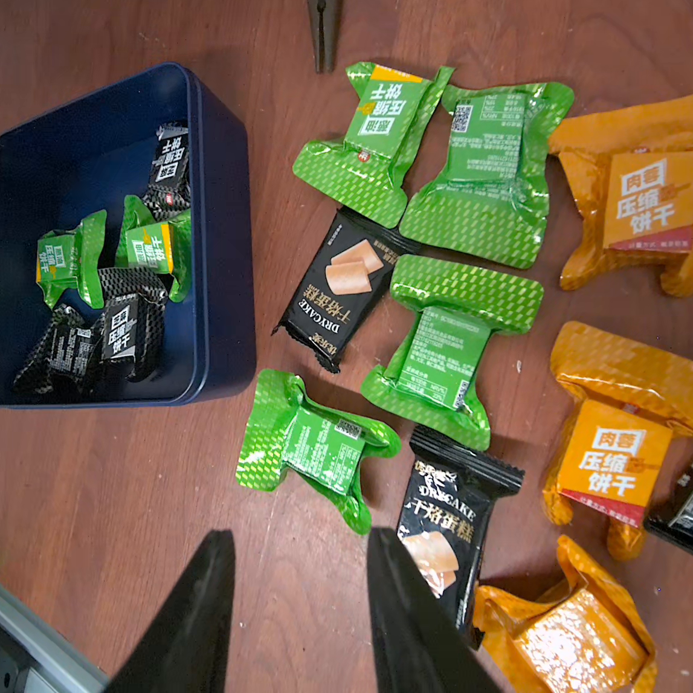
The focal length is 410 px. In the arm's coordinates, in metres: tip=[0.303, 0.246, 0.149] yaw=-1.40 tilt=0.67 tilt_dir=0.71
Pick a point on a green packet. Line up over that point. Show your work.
Green packet: pixel (469, 301)
Spot straight below the gripper: (403, 452)
Error right in the image: about 0.035 m
Error up in the image: about 0.073 m
Image right, in the arm's axes = (cos(yaw), sin(yaw)) = (cos(-1.40), sin(-1.40)) = (0.170, -0.985)
Image up, in the arm's axes = (-sin(yaw), cos(yaw)) = (0.985, 0.170)
Move = error right * image right + error up * image up = 0.035 * (0.170, -0.985) + 0.073 * (0.985, 0.170) = (0.078, -0.022) m
Target = tip + move = (0.303, 0.246) + (0.078, -0.022) = (0.381, 0.224) m
Length of the move = sqrt(0.078^2 + (-0.022)^2) = 0.081 m
Already lined up (within 0.02 m)? 0.081 >= 0.02, so no
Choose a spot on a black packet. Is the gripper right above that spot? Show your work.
Black packet: pixel (320, 321)
Spot straight below the gripper: (403, 452)
Error right in the image: about -0.042 m
Error up in the image: about 0.066 m
Image right, in the arm's axes = (cos(yaw), sin(yaw)) = (cos(-1.40), sin(-1.40)) = (0.170, -0.985)
Image up, in the arm's axes = (-sin(yaw), cos(yaw)) = (0.985, 0.170)
Move = error right * image right + error up * image up = -0.042 * (0.170, -0.985) + 0.066 * (0.985, 0.170) = (0.058, 0.053) m
Target = tip + move = (0.303, 0.246) + (0.058, 0.053) = (0.361, 0.299) m
Length of the move = sqrt(0.058^2 + 0.053^2) = 0.079 m
Lined up (within 0.02 m)? 0.079 >= 0.02, so no
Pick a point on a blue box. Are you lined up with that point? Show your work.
Blue box: pixel (66, 165)
Spot straight below the gripper: (403, 452)
Error right in the image: about -0.279 m
Error up in the image: about 0.198 m
Image right, in the arm's axes = (cos(yaw), sin(yaw)) = (cos(-1.40), sin(-1.40)) = (0.170, -0.985)
Image up, in the arm's axes = (-sin(yaw), cos(yaw)) = (0.985, 0.170)
Move = error right * image right + error up * image up = -0.279 * (0.170, -0.985) + 0.198 * (0.985, 0.170) = (0.148, 0.308) m
Target = tip + move = (0.303, 0.246) + (0.148, 0.308) = (0.451, 0.554) m
Length of the move = sqrt(0.148^2 + 0.308^2) = 0.342 m
Lined up (within 0.02 m)? 0.342 >= 0.02, so no
